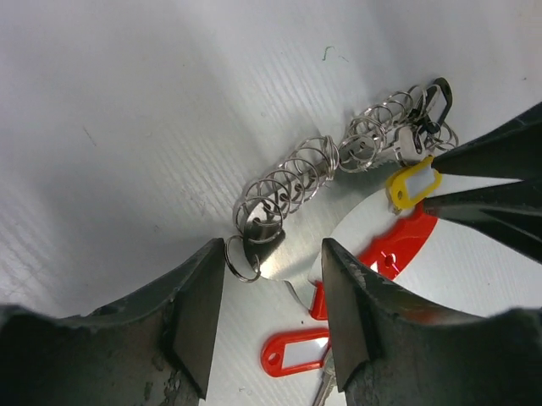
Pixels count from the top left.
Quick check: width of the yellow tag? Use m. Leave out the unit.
0.023
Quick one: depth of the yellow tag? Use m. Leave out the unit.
0.203
